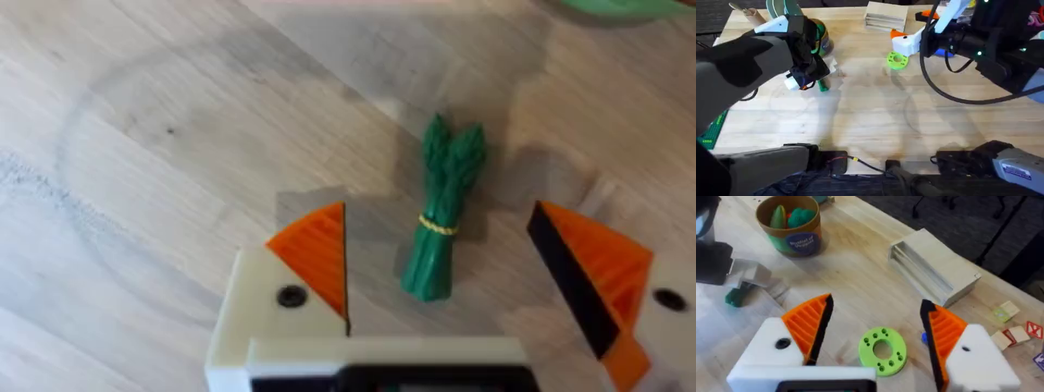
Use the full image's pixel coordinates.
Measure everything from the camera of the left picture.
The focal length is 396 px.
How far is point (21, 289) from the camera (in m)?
0.241
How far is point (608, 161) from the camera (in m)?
0.216
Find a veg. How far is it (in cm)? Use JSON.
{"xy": [440, 212], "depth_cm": 20.2}
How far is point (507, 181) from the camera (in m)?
0.220
